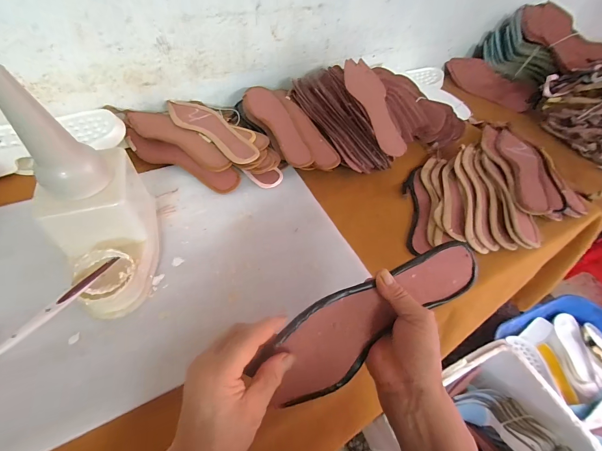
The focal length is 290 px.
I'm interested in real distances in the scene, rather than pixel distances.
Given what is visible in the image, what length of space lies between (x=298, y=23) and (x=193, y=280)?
0.568 m

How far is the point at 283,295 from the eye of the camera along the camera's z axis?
0.393 meters

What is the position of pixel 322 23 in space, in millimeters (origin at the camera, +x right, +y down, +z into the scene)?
(47, -453, 639)

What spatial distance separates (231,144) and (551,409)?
982 mm

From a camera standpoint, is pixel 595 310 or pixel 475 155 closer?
pixel 475 155

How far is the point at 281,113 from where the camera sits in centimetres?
57.9

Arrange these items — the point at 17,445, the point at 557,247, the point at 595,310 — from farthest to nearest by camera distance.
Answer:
the point at 595,310 > the point at 557,247 > the point at 17,445

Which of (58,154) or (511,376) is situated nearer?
(58,154)

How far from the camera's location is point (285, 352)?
257mm

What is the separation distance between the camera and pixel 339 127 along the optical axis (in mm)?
570

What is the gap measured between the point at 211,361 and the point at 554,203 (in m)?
0.599

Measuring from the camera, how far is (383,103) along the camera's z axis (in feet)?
1.924

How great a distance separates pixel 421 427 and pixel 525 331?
100.1 centimetres

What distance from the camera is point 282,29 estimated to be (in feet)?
1.992

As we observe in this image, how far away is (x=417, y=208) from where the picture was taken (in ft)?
1.693

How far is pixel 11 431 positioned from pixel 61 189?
25.3cm

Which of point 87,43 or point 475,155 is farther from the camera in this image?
point 475,155

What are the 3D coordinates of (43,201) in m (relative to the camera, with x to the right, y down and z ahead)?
(-0.290, -0.027, 0.322)

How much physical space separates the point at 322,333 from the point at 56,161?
33.4cm

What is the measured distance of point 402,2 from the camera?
693mm

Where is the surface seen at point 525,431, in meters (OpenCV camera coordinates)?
(0.557, 0.512, 0.709)

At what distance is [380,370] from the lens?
0.261 metres

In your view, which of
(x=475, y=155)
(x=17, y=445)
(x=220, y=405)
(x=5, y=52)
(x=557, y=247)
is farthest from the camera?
(x=475, y=155)
